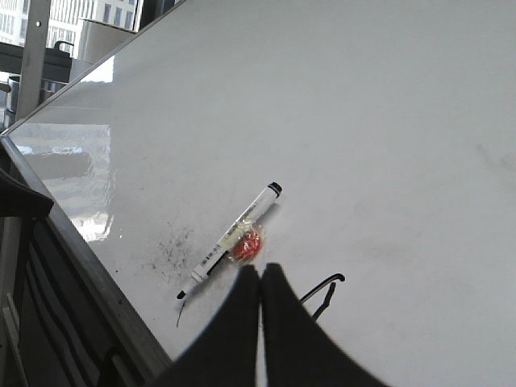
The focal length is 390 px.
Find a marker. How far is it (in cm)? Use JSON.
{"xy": [268, 197], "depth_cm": 38.8}
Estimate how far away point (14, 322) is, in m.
0.919
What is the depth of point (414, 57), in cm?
45.3
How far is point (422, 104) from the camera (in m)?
0.405
